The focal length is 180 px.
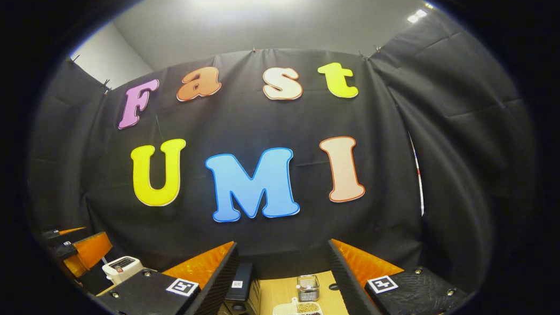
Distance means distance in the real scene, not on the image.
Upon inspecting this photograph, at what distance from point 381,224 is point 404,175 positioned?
0.272 meters

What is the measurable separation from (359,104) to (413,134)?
306 millimetres

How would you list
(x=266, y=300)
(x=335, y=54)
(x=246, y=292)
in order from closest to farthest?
(x=246, y=292) → (x=266, y=300) → (x=335, y=54)

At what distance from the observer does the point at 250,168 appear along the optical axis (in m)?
0.619

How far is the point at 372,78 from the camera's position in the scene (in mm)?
724

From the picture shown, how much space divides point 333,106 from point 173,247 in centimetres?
99.9

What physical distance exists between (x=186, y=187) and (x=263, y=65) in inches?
27.65

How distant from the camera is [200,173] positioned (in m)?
0.605

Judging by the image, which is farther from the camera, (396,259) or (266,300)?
(396,259)

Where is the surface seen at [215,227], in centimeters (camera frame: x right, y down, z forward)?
(-25.4, 30.4, 58.0)

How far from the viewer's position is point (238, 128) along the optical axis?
2.096 feet

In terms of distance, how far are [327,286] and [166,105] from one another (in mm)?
1122

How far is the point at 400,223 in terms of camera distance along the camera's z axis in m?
0.586

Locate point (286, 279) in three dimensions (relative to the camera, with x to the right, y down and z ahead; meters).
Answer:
(0.031, 0.600, 0.562)

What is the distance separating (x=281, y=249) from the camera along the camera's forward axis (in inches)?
23.09

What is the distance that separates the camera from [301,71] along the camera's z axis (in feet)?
2.354

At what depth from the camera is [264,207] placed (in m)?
0.598

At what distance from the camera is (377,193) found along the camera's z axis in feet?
2.080

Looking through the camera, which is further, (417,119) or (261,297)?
(417,119)

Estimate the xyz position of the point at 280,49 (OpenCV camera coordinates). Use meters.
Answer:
(0.002, -0.663, 0.746)

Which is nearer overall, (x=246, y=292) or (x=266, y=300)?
(x=246, y=292)

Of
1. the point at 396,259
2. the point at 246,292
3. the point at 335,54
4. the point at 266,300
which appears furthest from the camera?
the point at 335,54

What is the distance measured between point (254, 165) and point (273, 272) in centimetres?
52.1
